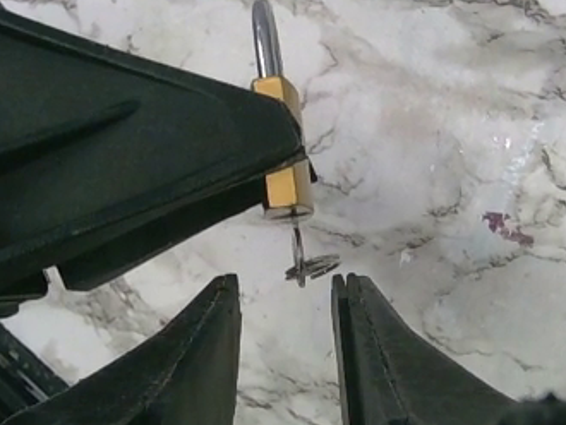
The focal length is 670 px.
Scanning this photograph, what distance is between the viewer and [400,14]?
1.102 feet

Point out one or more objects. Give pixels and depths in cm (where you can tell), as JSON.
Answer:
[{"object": "key", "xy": [307, 266]}, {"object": "padlock", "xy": [290, 180], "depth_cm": 15.4}]

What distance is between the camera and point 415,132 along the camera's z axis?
32.5cm

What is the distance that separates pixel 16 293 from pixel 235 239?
8.57 inches

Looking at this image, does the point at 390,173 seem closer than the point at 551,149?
No

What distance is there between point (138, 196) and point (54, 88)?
3.1cm

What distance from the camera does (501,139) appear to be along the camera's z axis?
0.302 meters

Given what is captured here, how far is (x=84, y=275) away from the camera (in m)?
0.193

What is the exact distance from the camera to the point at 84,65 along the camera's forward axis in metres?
0.151

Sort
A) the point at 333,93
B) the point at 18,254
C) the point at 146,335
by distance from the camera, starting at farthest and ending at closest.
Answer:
the point at 146,335 → the point at 333,93 → the point at 18,254

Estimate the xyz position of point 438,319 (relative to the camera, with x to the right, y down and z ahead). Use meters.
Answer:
(0.072, 0.050, 0.310)

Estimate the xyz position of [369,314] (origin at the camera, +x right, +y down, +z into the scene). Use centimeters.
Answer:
(1.5, 1.8, 11.7)

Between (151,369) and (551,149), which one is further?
(551,149)

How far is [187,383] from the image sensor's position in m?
0.097

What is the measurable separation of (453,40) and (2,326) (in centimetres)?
36.4

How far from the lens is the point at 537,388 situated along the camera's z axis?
11.15 inches

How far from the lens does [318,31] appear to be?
0.362 metres

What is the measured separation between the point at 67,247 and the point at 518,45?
0.771ft
